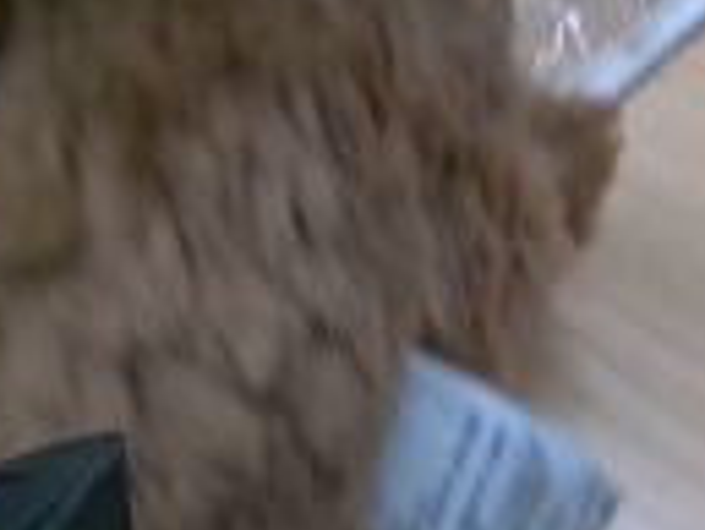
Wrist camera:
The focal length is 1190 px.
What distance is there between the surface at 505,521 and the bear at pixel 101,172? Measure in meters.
0.064 metres
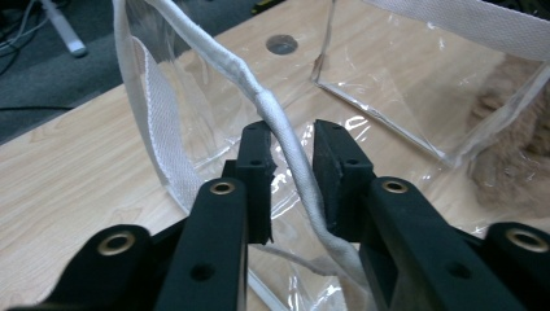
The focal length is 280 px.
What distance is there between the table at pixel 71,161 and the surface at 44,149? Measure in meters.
0.040 metres
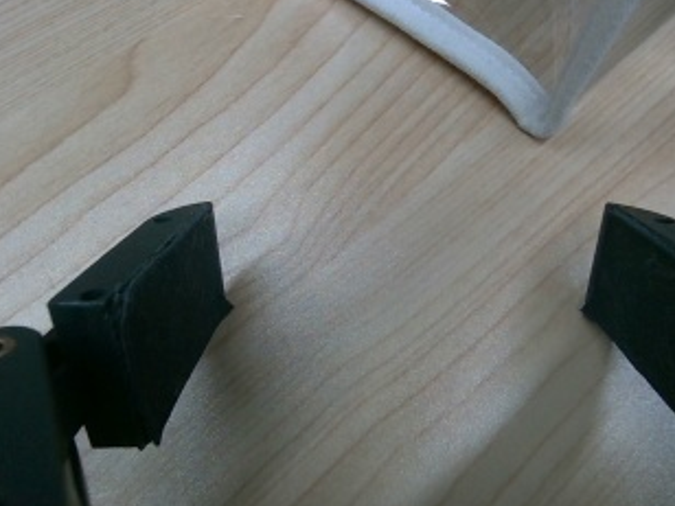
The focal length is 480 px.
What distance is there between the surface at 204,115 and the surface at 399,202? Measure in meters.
0.055 metres
